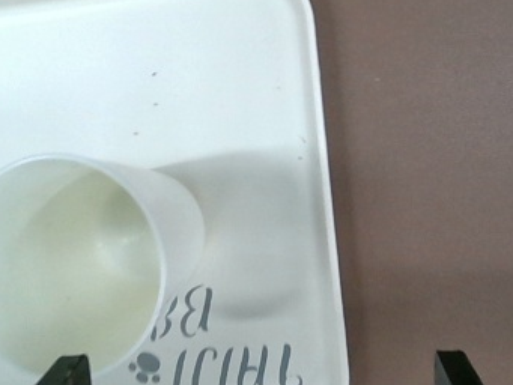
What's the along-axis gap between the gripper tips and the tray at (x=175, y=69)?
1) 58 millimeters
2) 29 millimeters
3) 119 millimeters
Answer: 3
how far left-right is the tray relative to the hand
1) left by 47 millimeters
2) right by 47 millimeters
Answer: 1
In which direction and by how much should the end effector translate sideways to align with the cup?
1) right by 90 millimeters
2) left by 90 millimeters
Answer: 2
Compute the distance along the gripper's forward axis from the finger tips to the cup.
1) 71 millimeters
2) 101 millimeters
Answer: 2
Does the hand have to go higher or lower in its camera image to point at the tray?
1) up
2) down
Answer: 1
